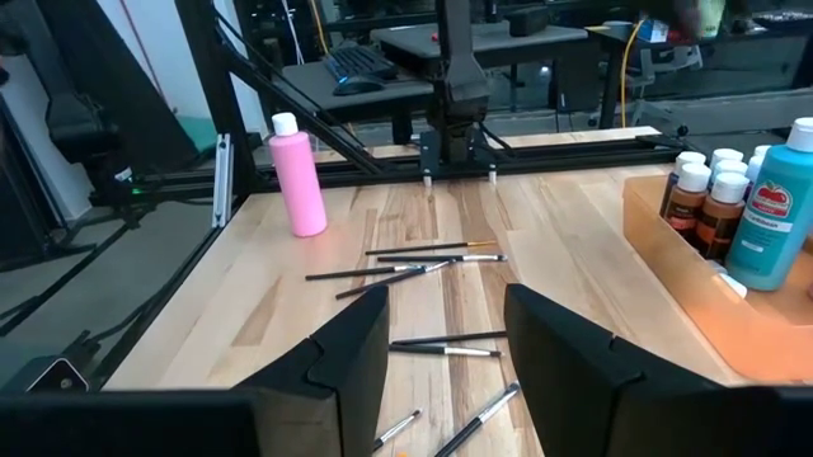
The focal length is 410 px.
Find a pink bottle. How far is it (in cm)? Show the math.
Pixel: (292, 152)
Opposite edges: (281, 114), (313, 234)
Size in the image = √((313 - 281)² + (234 - 114)²) = 124 px
Physical size ≈ 16.3 cm
Depth = focal length × physical size / size in the image = 410 × 16.3 / 124 = 53.9 cm
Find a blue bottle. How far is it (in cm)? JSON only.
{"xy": [778, 216], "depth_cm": 36.7}
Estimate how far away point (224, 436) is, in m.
0.035
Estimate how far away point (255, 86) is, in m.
0.617
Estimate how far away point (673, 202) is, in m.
0.449
